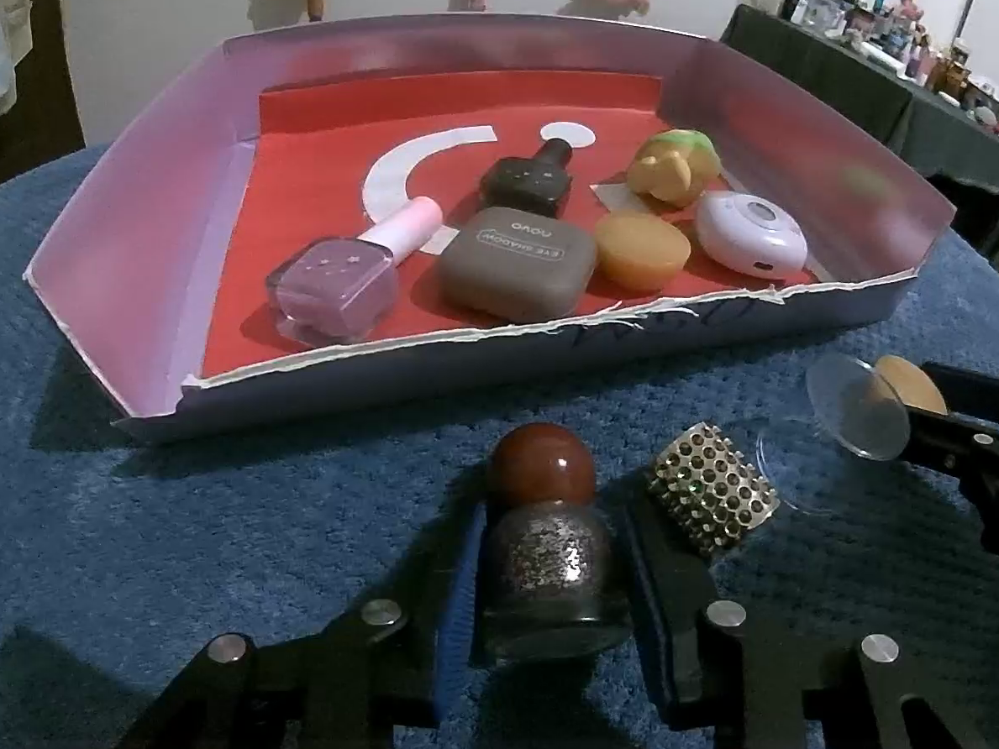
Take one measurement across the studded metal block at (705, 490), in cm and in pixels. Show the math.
Physical size ≈ 2.3 cm
Edges: (672, 518), (744, 459)
Apparent size = √((744 − 672)² + (518 − 459)²) = 93 px
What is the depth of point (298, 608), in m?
0.103
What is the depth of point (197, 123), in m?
0.174
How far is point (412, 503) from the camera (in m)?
0.127
